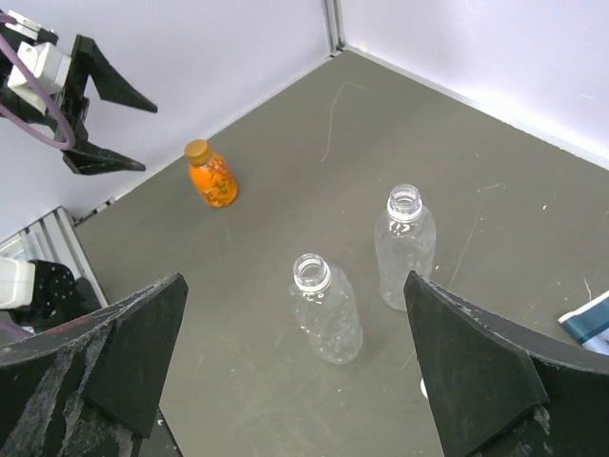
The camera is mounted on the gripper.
depth to point (x=177, y=179) = 28.4 inches
d(point (x=294, y=426), point (x=563, y=308)) = 14.1 inches
point (x=199, y=198) depth value = 26.8 inches
